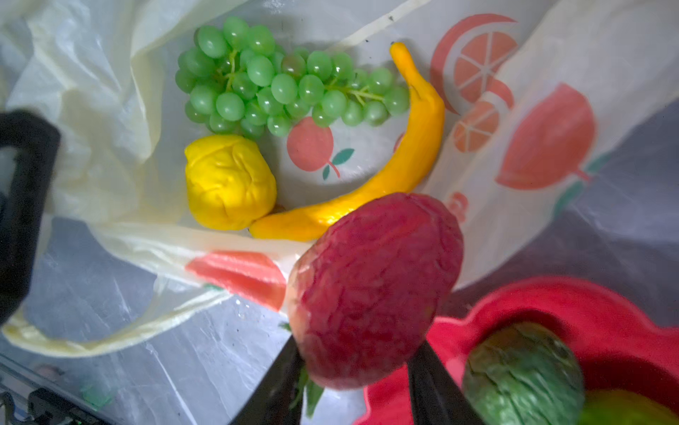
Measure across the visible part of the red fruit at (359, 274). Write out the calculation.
Physical size ≈ 4.4 cm
Endpoints: (321, 237), (425, 338)
Size in pixels = √((425 - 321)² + (338 - 237)²) = 145 px
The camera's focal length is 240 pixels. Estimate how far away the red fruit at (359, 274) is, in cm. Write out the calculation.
Depth = focal length · physical size / size in pixels = 240 · 4.4 / 145 = 7.3 cm
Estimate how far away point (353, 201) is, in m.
0.167
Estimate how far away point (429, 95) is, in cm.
15.8
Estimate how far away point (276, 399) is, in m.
0.061
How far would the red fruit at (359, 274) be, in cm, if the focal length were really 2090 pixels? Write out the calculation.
Depth = focal length · physical size / size in pixels = 2090 · 4.4 / 145 = 63.4 cm
